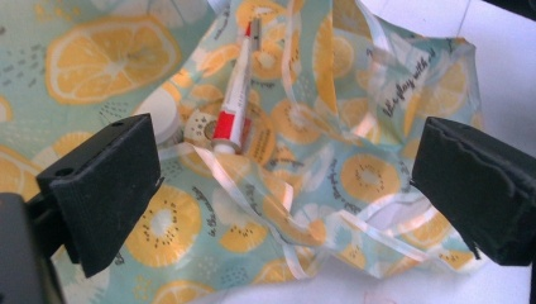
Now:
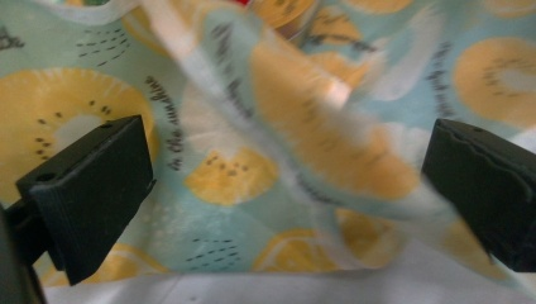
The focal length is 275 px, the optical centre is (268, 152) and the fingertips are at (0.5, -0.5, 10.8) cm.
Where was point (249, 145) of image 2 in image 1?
[252, 220]
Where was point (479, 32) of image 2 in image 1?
[349, 152]
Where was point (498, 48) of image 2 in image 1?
[359, 159]
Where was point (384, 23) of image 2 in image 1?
[306, 150]
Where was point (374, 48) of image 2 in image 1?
[303, 164]
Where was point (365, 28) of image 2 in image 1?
[297, 153]
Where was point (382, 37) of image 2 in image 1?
[306, 157]
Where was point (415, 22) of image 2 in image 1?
[322, 150]
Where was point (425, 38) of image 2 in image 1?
[327, 157]
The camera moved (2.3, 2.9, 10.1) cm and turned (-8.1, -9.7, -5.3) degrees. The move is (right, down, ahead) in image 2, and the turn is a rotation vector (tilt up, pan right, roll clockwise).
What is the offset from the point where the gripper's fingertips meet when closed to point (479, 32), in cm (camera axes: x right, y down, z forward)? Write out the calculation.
In image 1: (349, 152)
Lens distortion: small
With the camera's turn undone = (349, 152) rotated by (8.1, 9.7, 5.3) degrees = (405, 122)
Shift in y = 122 − 32 = 90 px
Pixels from centre = 122 − 152 = -30 px
Depth = (focal length × move down − pixels from centre × move ahead) ÷ shift = (275 × 2.9 − (-30) × 10.1) ÷ 90 = (797.5 − (-303)) ÷ 90 = 1100.5 ÷ 90 = 12.2 cm
Right of the camera ≈ 9.5 cm
Down from the camera ≈ -5.4 cm
From the fingertips = (right, down, depth) − fingertips = (9.5, -5.4, 12.2) − (0.5, -0.5, 10.8) = (9.0, -4.9, 1.4) cm
Between the fingers? no
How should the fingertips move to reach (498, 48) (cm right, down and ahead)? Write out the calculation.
In image 1: (359, 159)
Lens distortion: small
With the camera's turn undone = (359, 159) rotated by (8.1, 9.7, 5.3) degrees = (416, 130)
Shift in x = 416 − 498 = -82 px
Pixels from centre = 416 − 268 = 148 px
Depth = (focal length × move right − pixels from centre × move ahead) ÷ shift = (275 × 2.3 − 148 × 10.1) ÷ (-82) = (632.5 − 1494.8) ÷ (-82) = -862.3 ÷ (-82) = 10.5 cm
Right of the camera = (x − centre x) × depth ÷ focal length = (498 − 268) × 10.5 ÷ 275 = 8.8 cm
Down from the camera = (y − centre y) × depth ÷ focal length = (48 − 152) × 10.5 ÷ 275 = -4.0 cm
From the fingertips = (right, down, depth) − fingertips = (8.8, -4.0, 10.5) − (0.5, -0.5, 10.8) = (8.3, -3.5, -0.3) cm
Between the fingers? no
